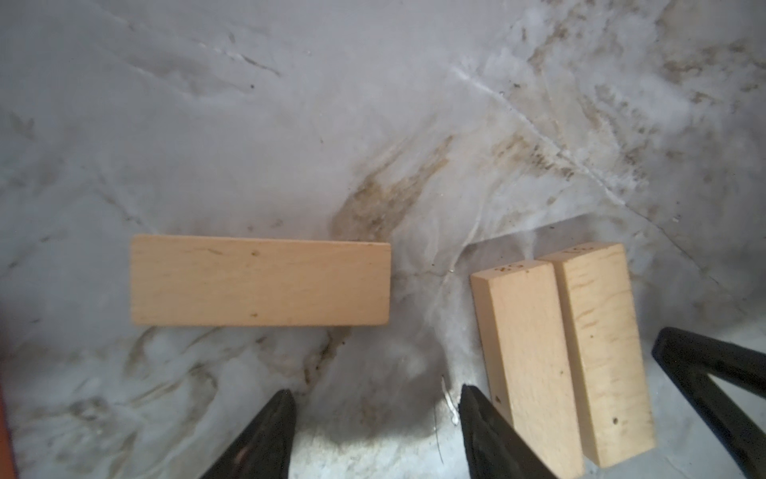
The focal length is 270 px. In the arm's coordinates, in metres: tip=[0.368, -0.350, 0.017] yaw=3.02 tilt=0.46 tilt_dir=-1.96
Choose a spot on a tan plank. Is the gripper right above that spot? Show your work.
Tan plank: pixel (200, 282)
Spot straight below the gripper: (374, 395)
Error right in the image ≈ -0.053 m
Error up in the image ≈ 0.043 m
Image right, in the arm's axes = (cos(yaw), sin(yaw)) = (cos(3.02), sin(3.02)) = (-0.993, 0.121)
Image up, in the arm's axes = (-sin(yaw), cos(yaw)) = (-0.121, -0.993)
Move = error right × image right + error up × image up = -0.053 × (-0.993, 0.121) + 0.043 × (-0.121, -0.993) = (0.047, -0.049) m
Goal = tip + move = (0.368, -0.350) + (0.047, -0.049) = (0.415, -0.399) m
Length of the move = √(0.047² + (-0.049)²) = 0.068 m
Lined up (within 0.02 m)? 0.068 ≥ 0.02, so no
